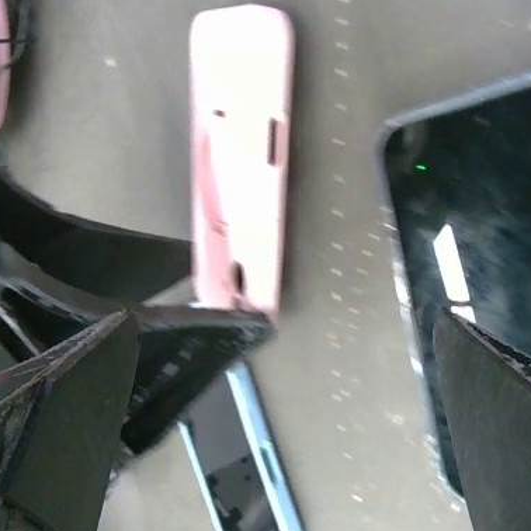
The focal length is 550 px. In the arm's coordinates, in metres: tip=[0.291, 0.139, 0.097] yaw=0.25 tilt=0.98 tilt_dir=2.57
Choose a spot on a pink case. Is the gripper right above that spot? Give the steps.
Pink case: pixel (242, 44)
Going straight down, the gripper lands at: (434, 275)
Gap right in the picture ≈ -0.097 m
Gap up in the picture ≈ 0.088 m
Picture right, in the arm's axes = (cos(yaw), sin(yaw)) = (cos(0.25), sin(0.25)) = (0.969, 0.247)
Picture up, in the arm's axes = (-sin(yaw), cos(yaw)) = (-0.247, 0.969)
Move = gap right × picture right + gap up × picture up = -0.097 × (0.969, 0.247) + 0.088 × (-0.247, 0.969) = (-0.116, 0.061) m
Target = tip + move = (0.291, 0.139) + (-0.116, 0.061) = (0.175, 0.200) m
Distance to move = √((-0.116)² + 0.061²) = 0.131 m
Lined up (within 0.02 m)? 0.131 ≥ 0.02, so no
